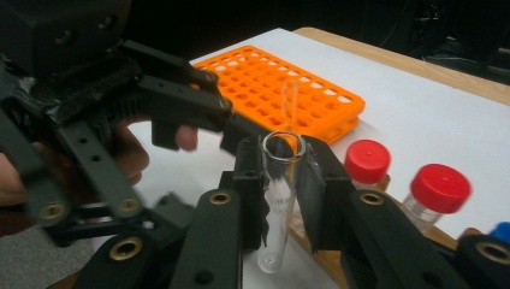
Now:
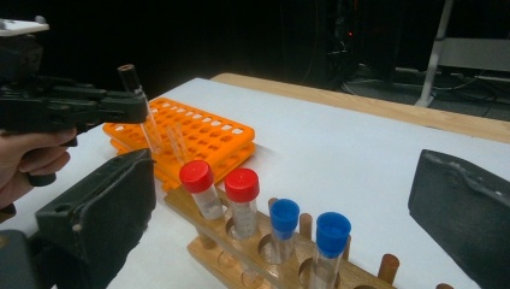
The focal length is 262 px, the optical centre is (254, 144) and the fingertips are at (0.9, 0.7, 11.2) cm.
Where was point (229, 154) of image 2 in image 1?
[335, 126]
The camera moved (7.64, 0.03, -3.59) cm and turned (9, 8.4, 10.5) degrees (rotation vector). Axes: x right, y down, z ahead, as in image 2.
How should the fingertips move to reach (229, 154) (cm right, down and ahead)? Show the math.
Match in image 1: (335, 126)
Lens distortion: small
Corrected for the turn = (335, 126) rotated by (-9, -8.4, -10.5) degrees = (294, 156)
Disparity in x = 294 - 229 = 65 px
Pixels from centre = 294 - 254 = 40 px
Depth = (focal length · move right - pixels from centre · move ahead) / disparity = (262 · 7.64 - 40 · (-3.59)) / 65 = (2001.68 - (-143.6)) / 65 = 2145.28 / 65 = 33.0 cm
Right of the camera = (x - centre x) · depth / focal length = (229 - 254) · 33.0 / 262 = -3.1 cm
Down from the camera = (y - centre y) · depth / focal length = (154 - 144) · 33.0 / 262 = 1.3 cm
From the fingertips = (right, down, depth) - fingertips = (-3.1, 1.3, 33.0) - (0.9, 0.7, 11.2) = (-4.0, 0.6, 21.8) cm
Between the fingers? no
